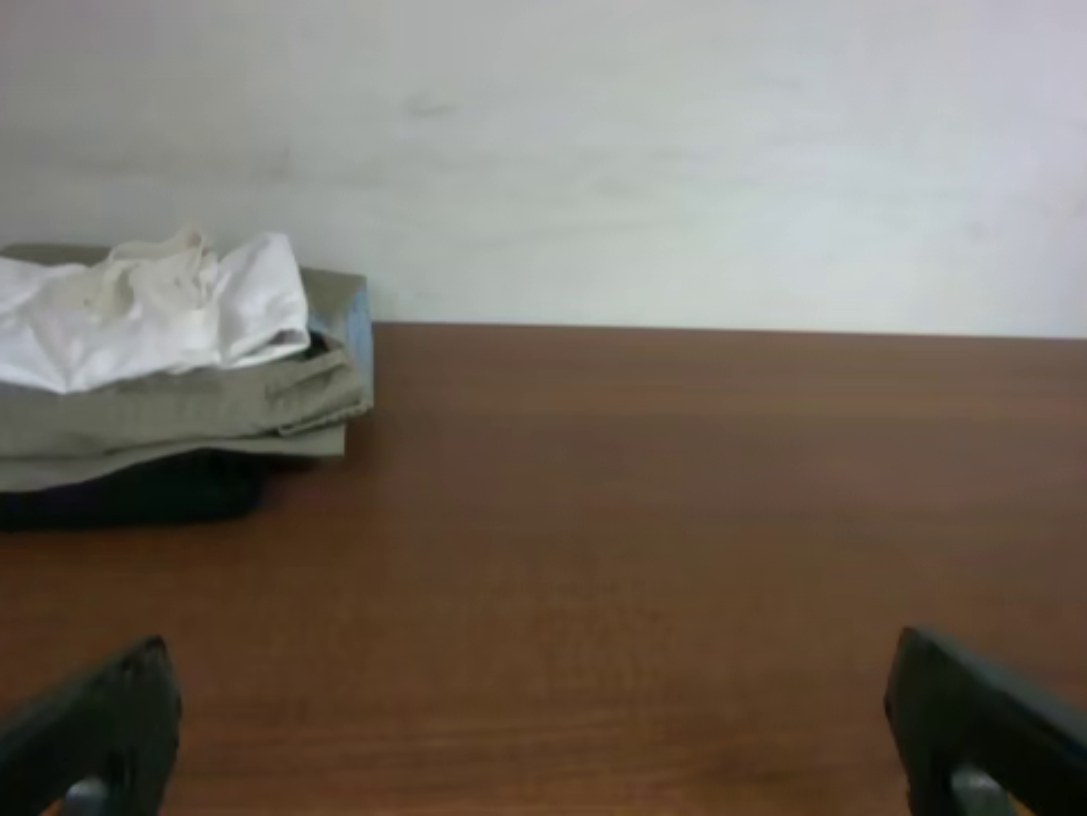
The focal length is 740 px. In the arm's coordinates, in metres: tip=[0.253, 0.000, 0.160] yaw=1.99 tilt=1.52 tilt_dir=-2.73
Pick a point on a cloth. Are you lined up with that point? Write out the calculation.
Cloth: at (71, 327)
Where the gripper would land if it went straight down: below the picture
Offset right in the picture ≈ -0.261 m
Offset up in the picture ≈ 0.317 m
Picture right, in the arm's axes = (cos(yaw), sin(yaw)) = (cos(1.99), sin(1.99)) = (-0.407, 0.913)
Picture up, in the arm's axes = (-sin(yaw), cos(yaw)) = (-0.913, -0.407)
Move = offset right × picture right + offset up × picture up = -0.261 × (-0.407, 0.913) + 0.317 × (-0.913, -0.407) = (-0.183, -0.367) m
Target = tip + move = (0.253, 0.000) + (-0.183, -0.367) = (0.070, -0.367) m
Length of the move = √((-0.183)² + (-0.367)²) = 0.410 m
Lined up (within 0.02 m)? 0.410 ≥ 0.02, so no
